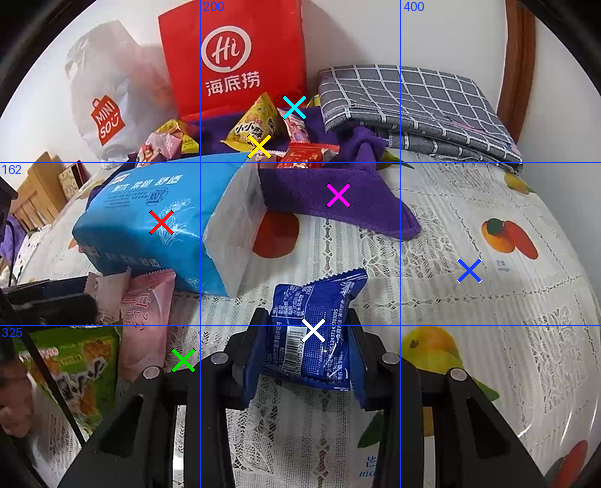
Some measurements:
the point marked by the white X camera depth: 100 mm
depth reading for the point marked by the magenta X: 167 mm
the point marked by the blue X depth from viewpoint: 139 mm
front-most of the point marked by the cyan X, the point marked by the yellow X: the point marked by the yellow X
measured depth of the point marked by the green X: 111 mm
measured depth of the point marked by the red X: 104 mm
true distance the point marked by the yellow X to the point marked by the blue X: 258 mm
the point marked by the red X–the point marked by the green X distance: 79 mm
